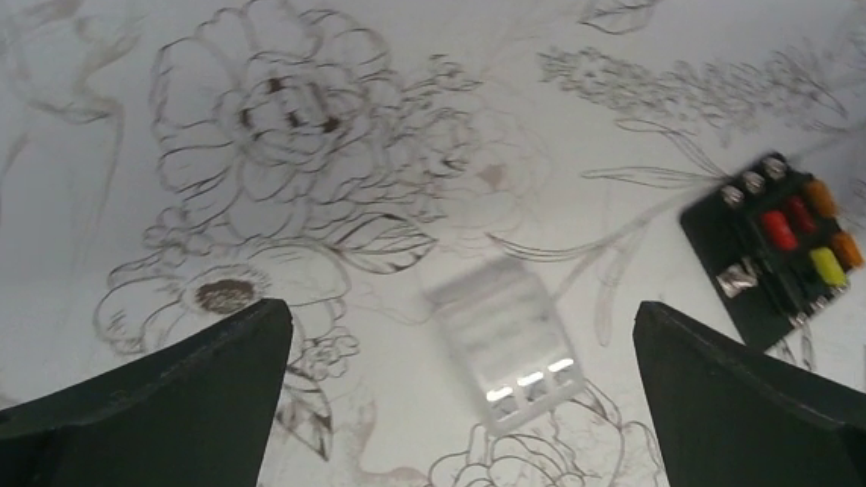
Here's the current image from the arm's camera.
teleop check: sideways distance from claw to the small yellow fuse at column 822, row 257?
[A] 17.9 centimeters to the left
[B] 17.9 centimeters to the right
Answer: [B] 17.9 centimeters to the right
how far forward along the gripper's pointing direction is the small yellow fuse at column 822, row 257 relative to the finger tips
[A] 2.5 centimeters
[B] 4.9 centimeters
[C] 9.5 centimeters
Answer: [C] 9.5 centimeters
